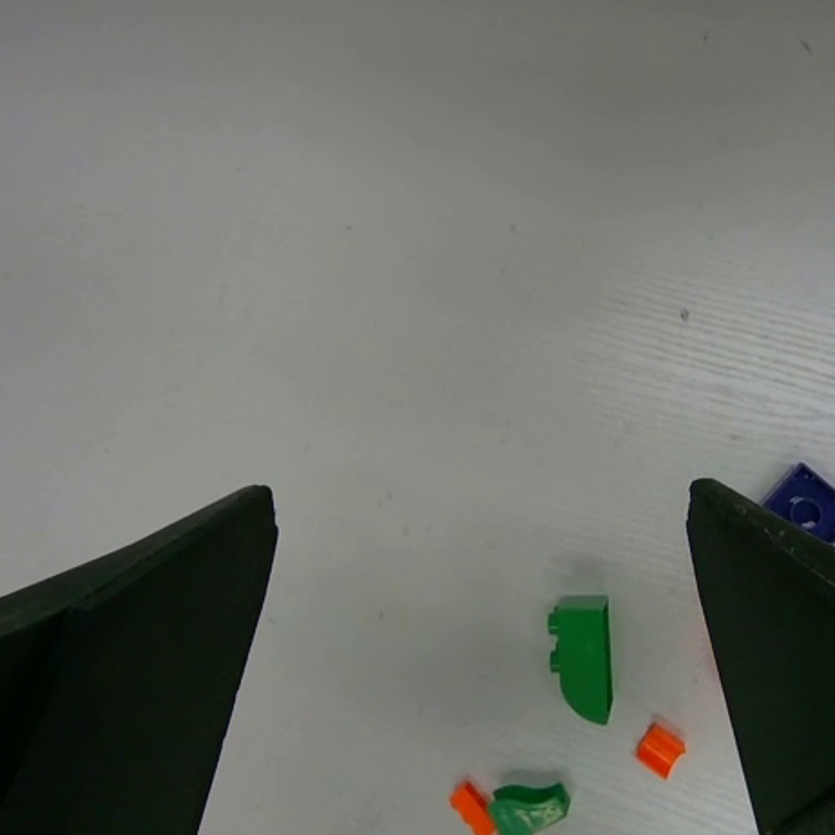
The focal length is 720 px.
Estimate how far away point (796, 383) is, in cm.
31.5
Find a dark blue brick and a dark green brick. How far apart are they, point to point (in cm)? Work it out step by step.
Dark blue brick: pixel (810, 502), depth ≈ 30.2 cm
Dark green brick: pixel (585, 652), depth ≈ 29.8 cm
Gap in the image plane ≈ 11.4 cm
Depth gap = 30.2 - 29.8 = 0.4 cm
Total distance = √(gap in the image plane² + depth gap²) = √(11.4² + 0.4²) = 11.4 cm
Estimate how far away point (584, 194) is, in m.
0.343
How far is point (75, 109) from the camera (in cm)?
41.3
